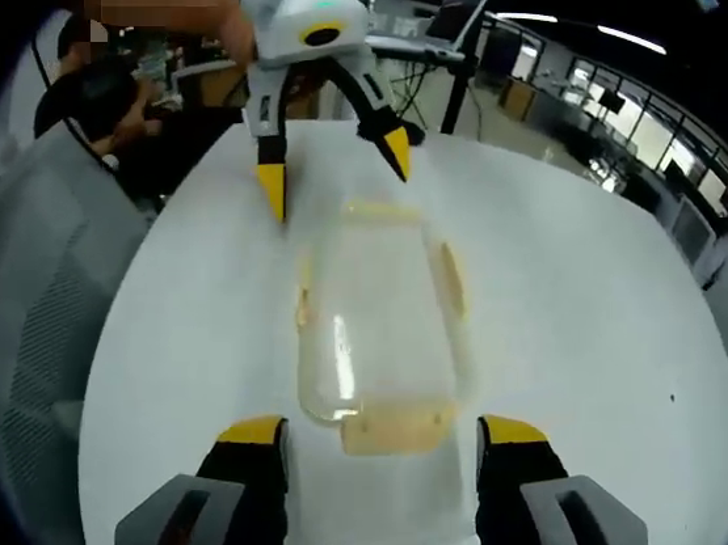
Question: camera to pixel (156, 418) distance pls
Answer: about 12.1cm

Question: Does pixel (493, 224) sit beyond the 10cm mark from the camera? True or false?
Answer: true

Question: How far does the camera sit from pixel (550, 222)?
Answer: about 31.0cm

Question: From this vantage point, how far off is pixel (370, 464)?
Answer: about 12.7cm

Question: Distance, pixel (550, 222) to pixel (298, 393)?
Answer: about 35.9cm

